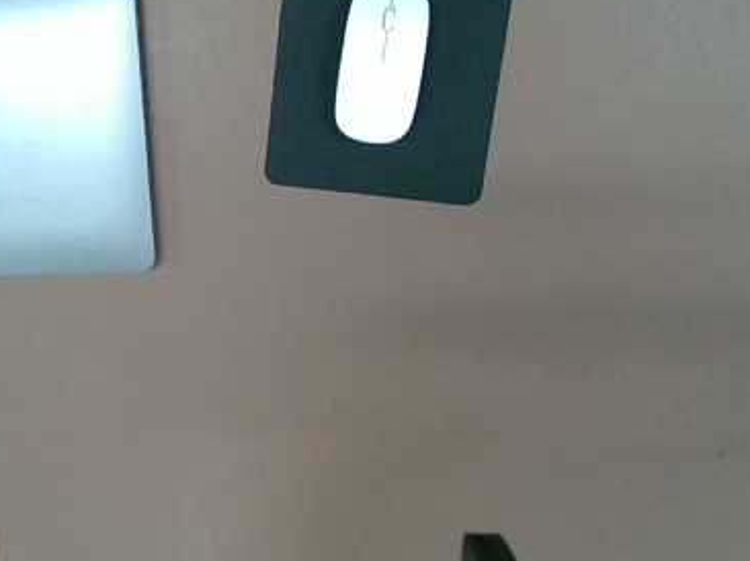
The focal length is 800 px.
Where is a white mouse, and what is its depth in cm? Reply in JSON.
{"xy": [382, 62], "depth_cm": 55.8}
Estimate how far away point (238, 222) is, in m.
0.613
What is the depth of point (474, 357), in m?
0.630
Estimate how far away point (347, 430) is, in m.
0.647
